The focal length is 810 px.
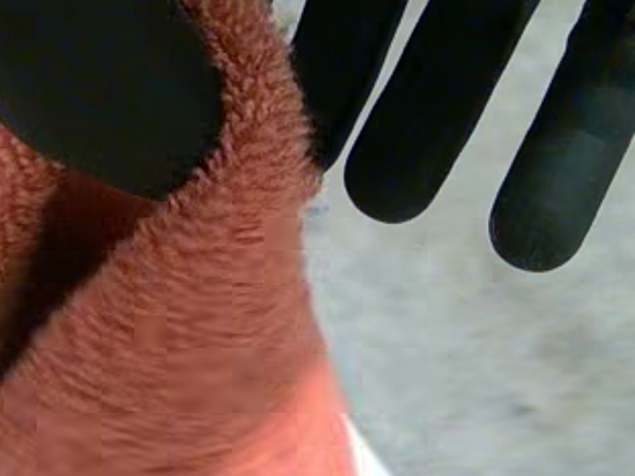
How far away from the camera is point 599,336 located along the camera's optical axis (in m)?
0.53

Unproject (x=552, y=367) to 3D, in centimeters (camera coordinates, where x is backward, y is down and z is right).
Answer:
(-54.0, 8.6, 15.7)

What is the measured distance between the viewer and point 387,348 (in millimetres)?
575

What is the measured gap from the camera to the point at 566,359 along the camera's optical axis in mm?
536

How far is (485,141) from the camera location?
538 millimetres

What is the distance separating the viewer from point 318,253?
22.90 inches

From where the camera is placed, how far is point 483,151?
539 millimetres

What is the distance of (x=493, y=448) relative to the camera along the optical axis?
21.99 inches

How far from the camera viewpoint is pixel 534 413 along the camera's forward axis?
0.55m

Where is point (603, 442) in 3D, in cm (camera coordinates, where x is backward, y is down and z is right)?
(-53.5, 13.5, 18.9)

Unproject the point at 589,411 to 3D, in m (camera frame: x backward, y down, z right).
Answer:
(-0.535, 0.115, 0.180)

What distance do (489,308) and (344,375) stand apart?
116 mm

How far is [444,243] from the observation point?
553 mm
